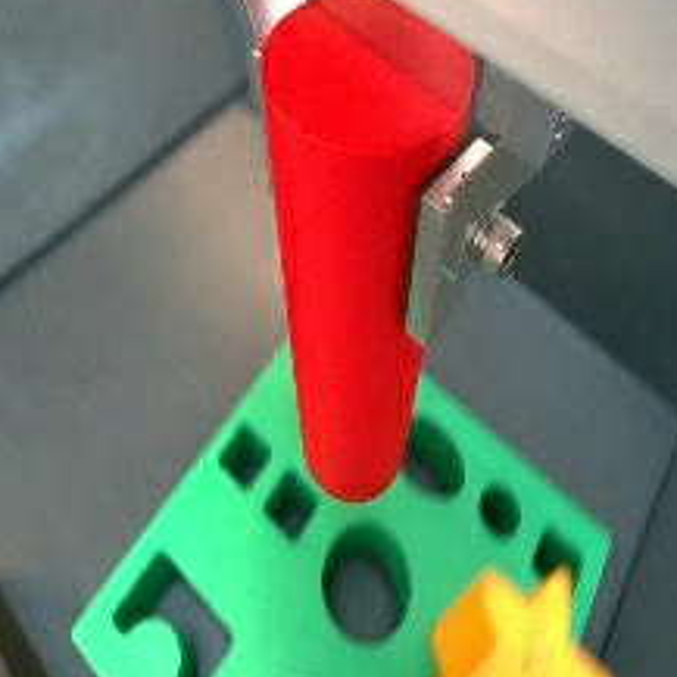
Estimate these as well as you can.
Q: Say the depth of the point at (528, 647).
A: around 18.1 cm
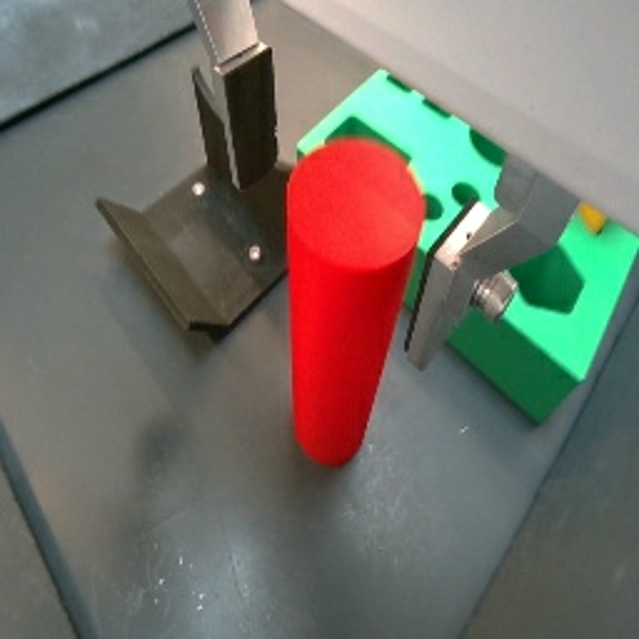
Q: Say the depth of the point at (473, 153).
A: around 30.5 cm
